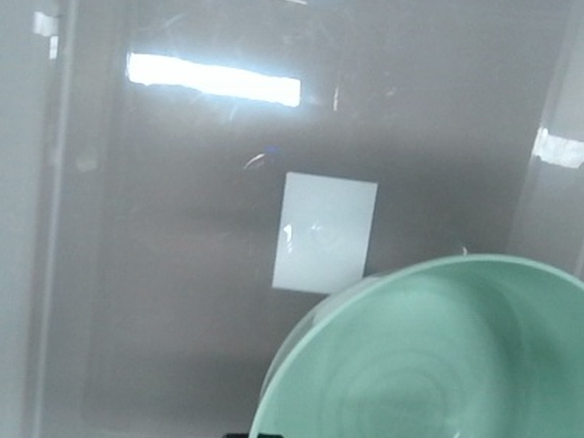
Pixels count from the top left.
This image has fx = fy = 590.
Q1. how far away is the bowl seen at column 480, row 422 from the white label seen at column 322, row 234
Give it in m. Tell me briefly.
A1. Around 0.094 meters, point to point.

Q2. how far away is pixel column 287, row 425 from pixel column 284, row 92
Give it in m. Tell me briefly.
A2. Around 0.121 meters, point to point.

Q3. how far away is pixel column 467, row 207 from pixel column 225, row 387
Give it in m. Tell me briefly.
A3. Around 0.121 meters, point to point.

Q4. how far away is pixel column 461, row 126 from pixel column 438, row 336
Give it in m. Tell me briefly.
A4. Around 0.079 meters, point to point.

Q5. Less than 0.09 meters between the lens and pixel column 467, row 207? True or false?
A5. false

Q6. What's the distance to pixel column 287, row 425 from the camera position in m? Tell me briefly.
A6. Roughly 0.202 meters from the viewpoint.

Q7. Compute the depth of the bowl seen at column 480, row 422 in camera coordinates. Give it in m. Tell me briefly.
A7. 0.217 meters.

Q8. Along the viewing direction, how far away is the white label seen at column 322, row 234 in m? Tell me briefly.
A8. 0.229 meters from the camera.

